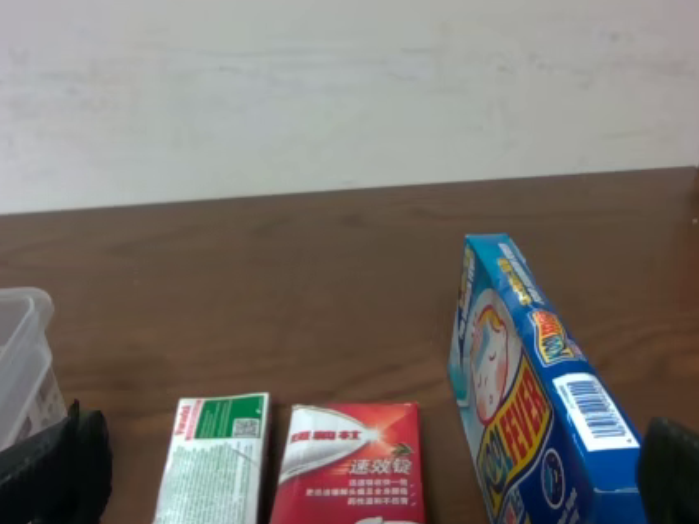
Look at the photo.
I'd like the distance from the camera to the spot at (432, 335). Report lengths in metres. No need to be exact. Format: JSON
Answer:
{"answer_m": 0.39}
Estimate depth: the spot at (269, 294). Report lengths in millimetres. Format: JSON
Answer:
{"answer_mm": 444}
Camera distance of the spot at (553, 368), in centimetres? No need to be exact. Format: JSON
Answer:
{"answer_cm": 21}
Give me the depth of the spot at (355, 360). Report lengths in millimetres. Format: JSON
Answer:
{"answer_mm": 370}
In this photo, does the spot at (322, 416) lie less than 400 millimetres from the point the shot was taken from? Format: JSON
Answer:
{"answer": true}
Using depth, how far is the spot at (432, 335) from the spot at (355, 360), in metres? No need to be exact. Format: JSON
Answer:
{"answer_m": 0.06}
